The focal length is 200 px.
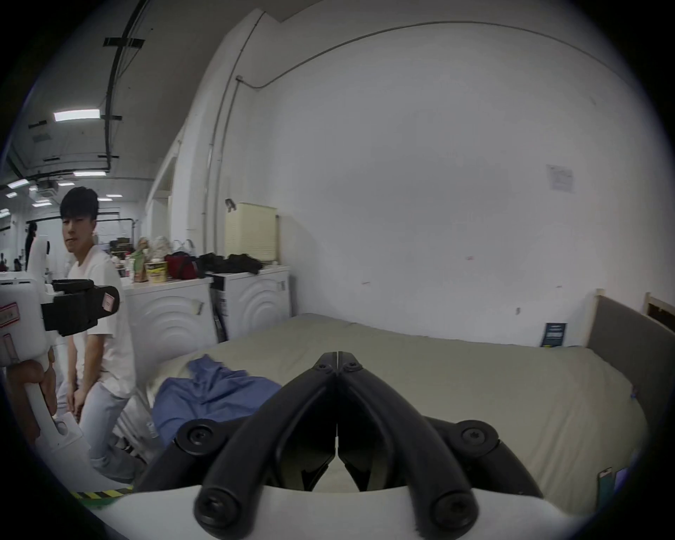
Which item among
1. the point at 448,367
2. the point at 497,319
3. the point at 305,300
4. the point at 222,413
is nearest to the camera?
the point at 222,413

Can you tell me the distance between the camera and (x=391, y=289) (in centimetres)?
125.0

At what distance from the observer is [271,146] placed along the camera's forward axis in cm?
173.5

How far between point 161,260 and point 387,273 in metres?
1.36

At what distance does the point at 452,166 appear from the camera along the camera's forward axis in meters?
0.96

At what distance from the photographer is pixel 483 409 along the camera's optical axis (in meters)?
0.43

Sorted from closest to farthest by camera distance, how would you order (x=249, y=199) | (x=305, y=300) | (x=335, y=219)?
(x=335, y=219) → (x=305, y=300) → (x=249, y=199)

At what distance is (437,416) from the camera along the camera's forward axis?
456 mm

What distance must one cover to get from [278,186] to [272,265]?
0.75 meters

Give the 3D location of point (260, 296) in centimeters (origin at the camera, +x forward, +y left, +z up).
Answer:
(130.3, 53.0, -17.8)

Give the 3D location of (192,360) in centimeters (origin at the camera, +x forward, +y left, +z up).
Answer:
(69.4, 66.3, -41.3)

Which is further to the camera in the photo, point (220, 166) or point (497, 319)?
point (220, 166)

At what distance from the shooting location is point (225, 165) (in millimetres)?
1769

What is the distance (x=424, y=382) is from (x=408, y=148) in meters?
1.30

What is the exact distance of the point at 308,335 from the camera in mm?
1099

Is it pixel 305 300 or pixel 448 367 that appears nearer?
pixel 448 367

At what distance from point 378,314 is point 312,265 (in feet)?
2.10

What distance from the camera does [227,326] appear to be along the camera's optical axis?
1.10 meters

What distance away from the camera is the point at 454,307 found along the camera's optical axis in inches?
40.98

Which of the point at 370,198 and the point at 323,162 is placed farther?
the point at 323,162

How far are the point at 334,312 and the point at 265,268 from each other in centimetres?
60.8

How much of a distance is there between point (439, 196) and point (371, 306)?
0.83m

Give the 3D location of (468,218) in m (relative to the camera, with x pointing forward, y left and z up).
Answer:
(0.957, -0.747, 0.296)
